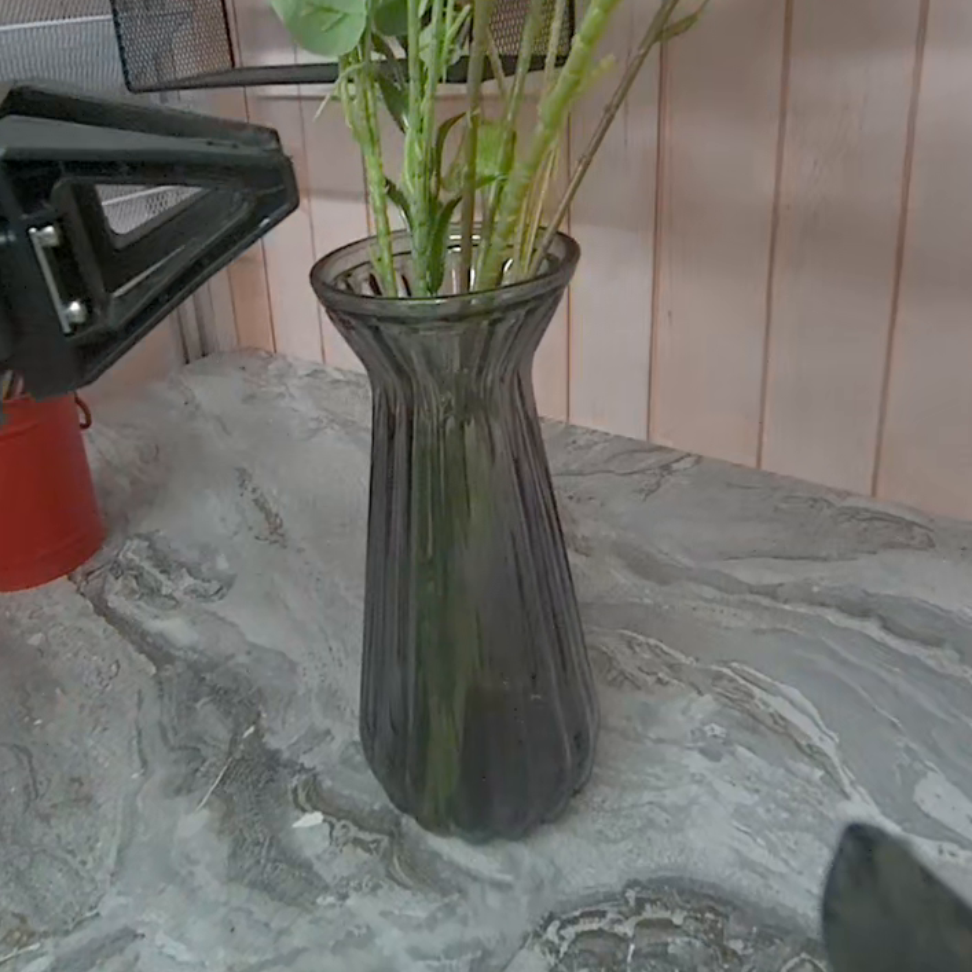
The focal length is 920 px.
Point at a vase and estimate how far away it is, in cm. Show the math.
Pixel: (473, 653)
Edge pixels: (446, 295), (468, 838)
Span in the image = √((468 - 446)² + (838 - 295)²) = 543 px
True span ≈ 20.6 cm
Distance = focal length · true span / span in the image = 920 · 20.6 / 543 = 34.9 cm
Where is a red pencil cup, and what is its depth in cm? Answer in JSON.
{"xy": [14, 476], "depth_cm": 56.6}
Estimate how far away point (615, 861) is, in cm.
35.9
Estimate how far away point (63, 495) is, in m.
0.59
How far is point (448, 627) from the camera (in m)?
0.34
